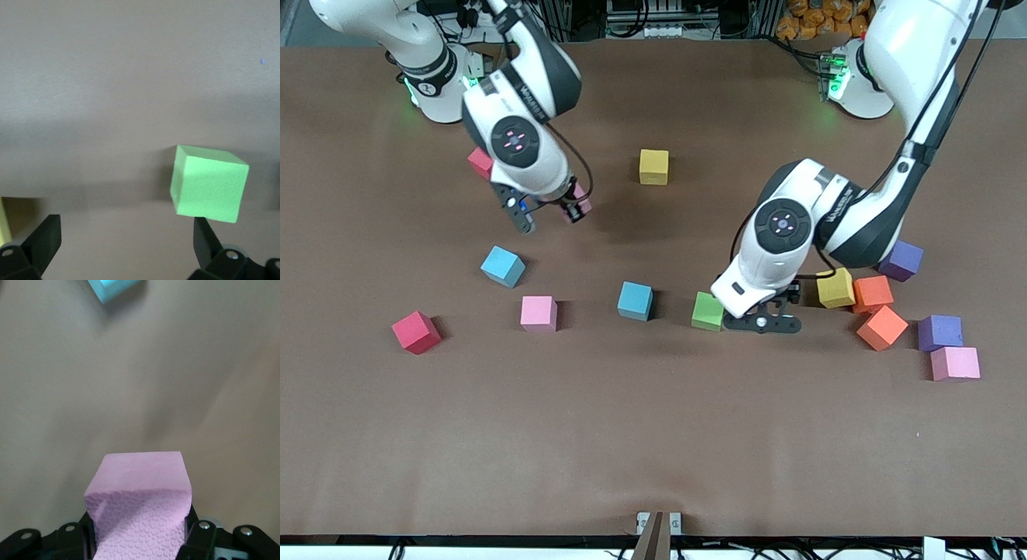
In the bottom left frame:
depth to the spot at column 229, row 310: 25.7 cm
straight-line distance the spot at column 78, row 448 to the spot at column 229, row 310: 24.1 cm
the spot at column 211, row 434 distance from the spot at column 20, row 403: 23.0 cm
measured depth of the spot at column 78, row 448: 27.1 cm
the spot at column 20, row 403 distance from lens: 24.9 cm
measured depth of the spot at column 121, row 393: 26.3 cm
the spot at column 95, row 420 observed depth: 26.7 cm
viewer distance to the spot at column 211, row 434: 29.5 cm
